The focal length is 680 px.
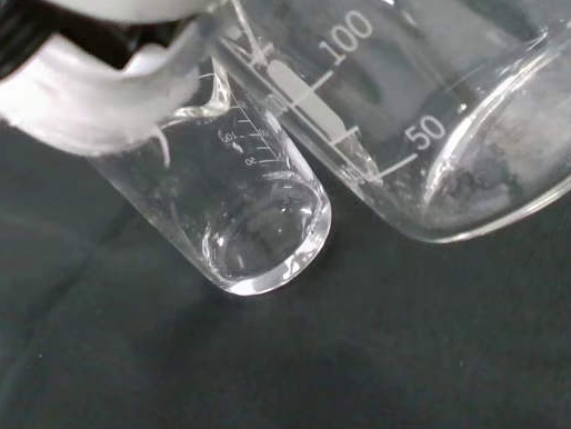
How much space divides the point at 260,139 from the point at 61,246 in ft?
0.557

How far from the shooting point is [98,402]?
0.288m

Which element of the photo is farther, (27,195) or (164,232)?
(27,195)

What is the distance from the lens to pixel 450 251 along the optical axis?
251mm

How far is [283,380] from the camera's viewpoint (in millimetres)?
250

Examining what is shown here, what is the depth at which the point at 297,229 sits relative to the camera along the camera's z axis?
283 millimetres

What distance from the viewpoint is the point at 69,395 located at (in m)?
0.300

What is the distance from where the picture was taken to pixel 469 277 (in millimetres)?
241

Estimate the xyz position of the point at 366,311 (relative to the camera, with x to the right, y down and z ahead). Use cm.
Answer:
(3.0, 3.6, 25.2)

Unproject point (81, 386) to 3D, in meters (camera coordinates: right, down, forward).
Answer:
(-0.090, 0.076, 0.299)

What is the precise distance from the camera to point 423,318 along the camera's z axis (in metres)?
0.238

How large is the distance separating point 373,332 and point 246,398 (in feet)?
0.176

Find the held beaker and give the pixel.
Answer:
(440,92)

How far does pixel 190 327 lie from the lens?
0.290 m

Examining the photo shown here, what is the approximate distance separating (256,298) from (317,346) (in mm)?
41

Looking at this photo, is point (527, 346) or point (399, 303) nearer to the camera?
point (527, 346)

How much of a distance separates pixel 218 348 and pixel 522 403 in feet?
0.395

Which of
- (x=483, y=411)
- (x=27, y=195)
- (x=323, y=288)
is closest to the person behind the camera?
(x=483, y=411)
